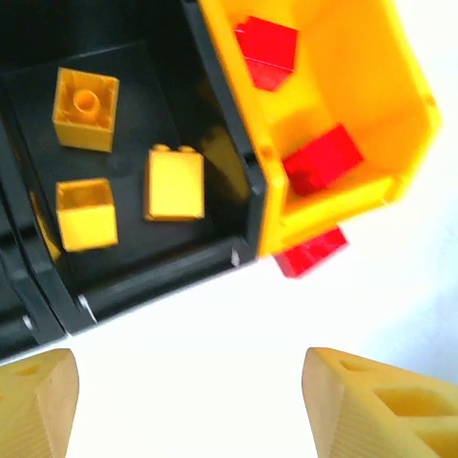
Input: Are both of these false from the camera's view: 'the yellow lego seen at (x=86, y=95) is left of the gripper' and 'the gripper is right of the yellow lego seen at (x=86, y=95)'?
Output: no
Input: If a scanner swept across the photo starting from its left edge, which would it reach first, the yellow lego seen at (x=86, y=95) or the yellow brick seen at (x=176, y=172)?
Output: the yellow lego
